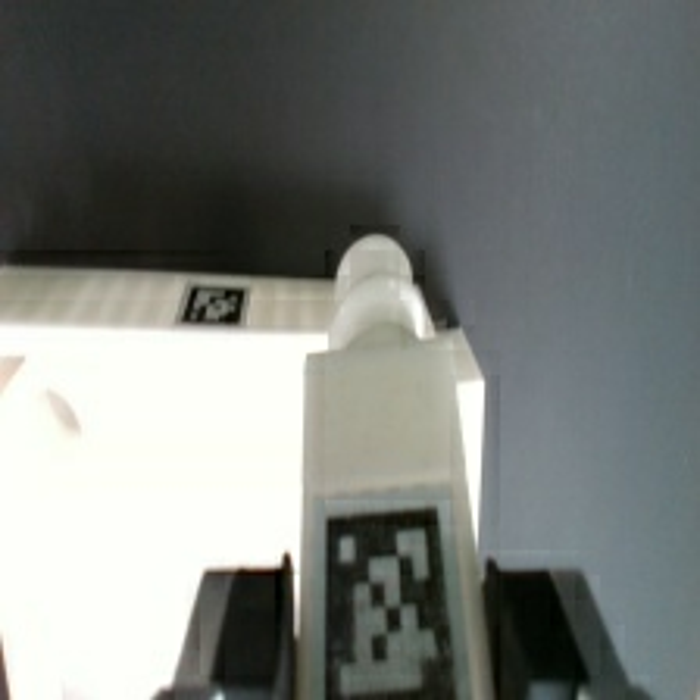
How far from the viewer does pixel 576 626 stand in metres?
0.076

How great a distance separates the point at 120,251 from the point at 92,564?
0.085 m

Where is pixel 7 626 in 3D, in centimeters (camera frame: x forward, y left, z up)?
(20.8, 14.6, -6.7)

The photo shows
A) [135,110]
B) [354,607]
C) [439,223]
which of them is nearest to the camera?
[354,607]

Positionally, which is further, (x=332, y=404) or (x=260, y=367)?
(x=260, y=367)

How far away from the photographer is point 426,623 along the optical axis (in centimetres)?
8.0

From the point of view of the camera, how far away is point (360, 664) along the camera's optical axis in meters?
0.078

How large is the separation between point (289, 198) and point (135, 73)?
0.060 metres

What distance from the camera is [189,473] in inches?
8.53

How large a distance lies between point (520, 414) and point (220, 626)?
18.0cm

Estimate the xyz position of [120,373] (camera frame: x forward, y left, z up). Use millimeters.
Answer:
(203, 96, -7)

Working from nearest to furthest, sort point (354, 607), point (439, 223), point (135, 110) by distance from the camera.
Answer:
point (354, 607)
point (135, 110)
point (439, 223)

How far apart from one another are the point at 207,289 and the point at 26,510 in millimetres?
99

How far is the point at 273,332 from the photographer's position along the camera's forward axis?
0.178 meters

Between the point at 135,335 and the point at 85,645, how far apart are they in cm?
10.9

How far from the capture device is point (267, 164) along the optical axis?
0.192m

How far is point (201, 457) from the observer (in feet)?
0.707

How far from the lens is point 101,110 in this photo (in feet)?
0.596

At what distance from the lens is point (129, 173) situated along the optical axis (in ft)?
0.615

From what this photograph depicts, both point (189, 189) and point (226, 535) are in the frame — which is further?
point (226, 535)

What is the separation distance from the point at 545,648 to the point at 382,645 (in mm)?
24

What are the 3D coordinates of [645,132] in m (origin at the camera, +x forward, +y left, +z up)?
(0.204, -0.120, 0.049)

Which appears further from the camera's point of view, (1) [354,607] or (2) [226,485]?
(2) [226,485]
